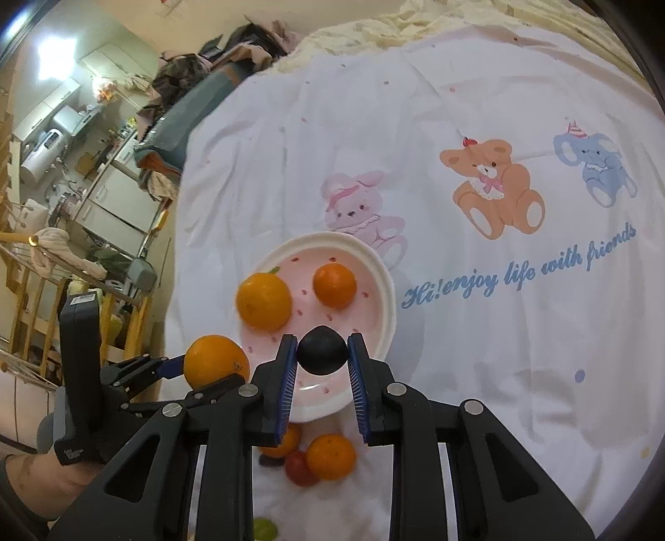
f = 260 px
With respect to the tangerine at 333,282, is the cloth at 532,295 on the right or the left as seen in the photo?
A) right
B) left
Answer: A)
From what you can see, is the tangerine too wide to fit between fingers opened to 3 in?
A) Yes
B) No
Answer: B)
